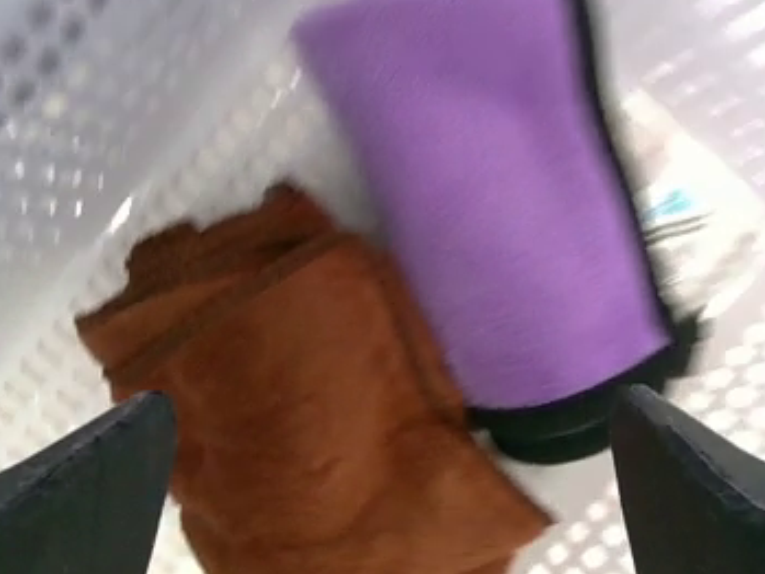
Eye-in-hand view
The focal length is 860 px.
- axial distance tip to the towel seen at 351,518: 0.025m
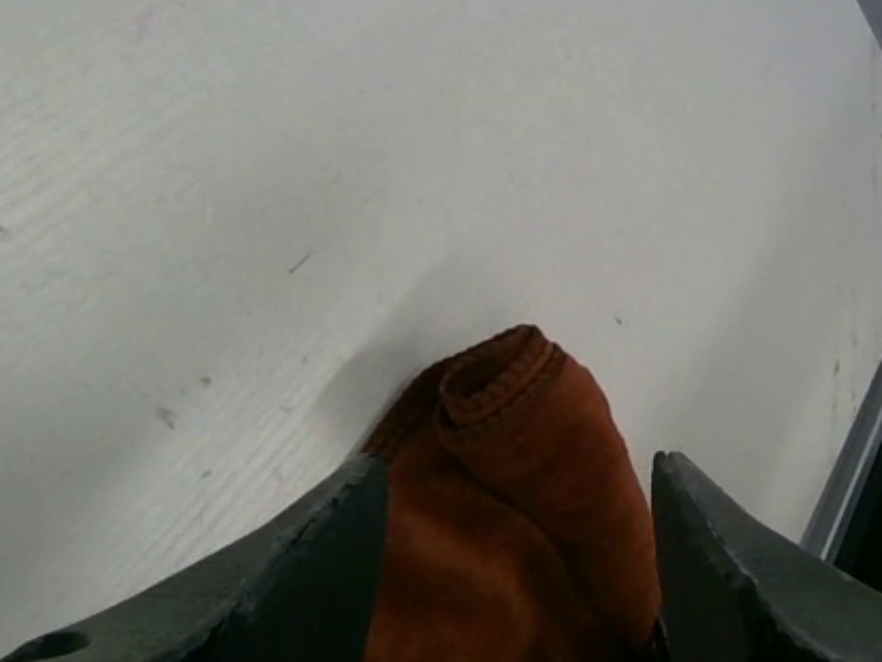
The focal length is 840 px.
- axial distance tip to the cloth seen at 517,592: 0.041m
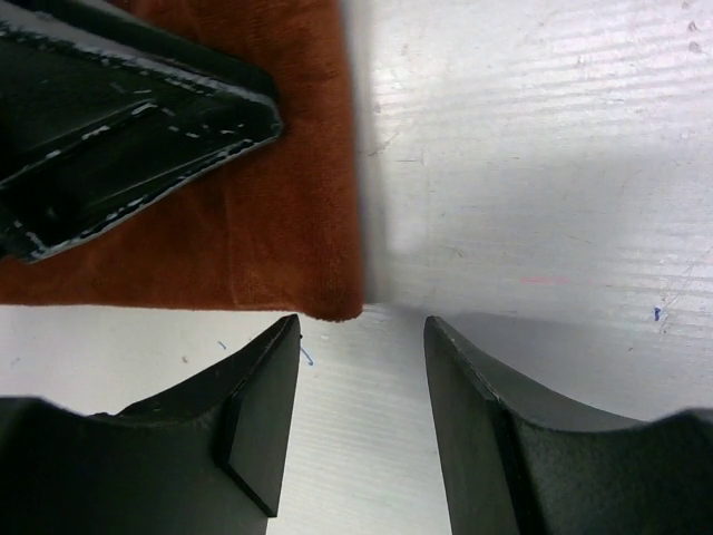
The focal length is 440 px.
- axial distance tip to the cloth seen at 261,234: 0.037m
